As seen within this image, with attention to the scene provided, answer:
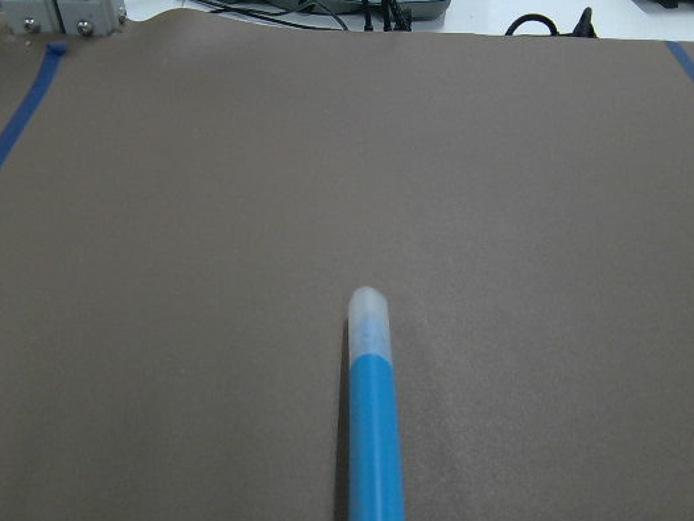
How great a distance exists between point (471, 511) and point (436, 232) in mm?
128

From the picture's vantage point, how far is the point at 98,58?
1.219 ft

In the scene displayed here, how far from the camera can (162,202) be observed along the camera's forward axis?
28.8 cm

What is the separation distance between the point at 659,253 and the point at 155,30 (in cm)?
32.7

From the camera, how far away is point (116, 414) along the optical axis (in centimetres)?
21.0

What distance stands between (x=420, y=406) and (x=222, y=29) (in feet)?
0.971

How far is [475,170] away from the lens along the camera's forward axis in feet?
1.041

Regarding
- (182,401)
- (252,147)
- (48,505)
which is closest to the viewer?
(48,505)

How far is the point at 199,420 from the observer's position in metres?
0.210

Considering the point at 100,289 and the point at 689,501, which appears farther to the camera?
the point at 100,289

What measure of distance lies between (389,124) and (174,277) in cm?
15.4

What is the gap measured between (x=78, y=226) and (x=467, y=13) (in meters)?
0.548

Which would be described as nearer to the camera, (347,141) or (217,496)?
(217,496)

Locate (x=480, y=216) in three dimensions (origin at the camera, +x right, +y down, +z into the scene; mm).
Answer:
(64, -21, 292)

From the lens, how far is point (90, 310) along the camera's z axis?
9.49 inches

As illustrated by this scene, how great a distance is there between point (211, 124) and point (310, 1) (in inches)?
14.63

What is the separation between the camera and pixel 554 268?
0.889 feet

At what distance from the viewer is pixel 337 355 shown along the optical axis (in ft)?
0.761

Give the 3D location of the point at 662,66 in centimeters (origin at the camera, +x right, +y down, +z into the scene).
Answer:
(20.7, -12.7, 40.5)

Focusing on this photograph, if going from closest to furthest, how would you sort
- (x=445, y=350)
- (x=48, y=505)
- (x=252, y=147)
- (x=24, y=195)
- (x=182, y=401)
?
(x=48, y=505) < (x=182, y=401) < (x=445, y=350) < (x=24, y=195) < (x=252, y=147)

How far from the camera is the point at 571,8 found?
70.3 centimetres

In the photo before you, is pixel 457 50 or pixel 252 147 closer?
pixel 252 147

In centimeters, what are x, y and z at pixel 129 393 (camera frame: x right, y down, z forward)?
(-7.8, 4.8, 21.6)
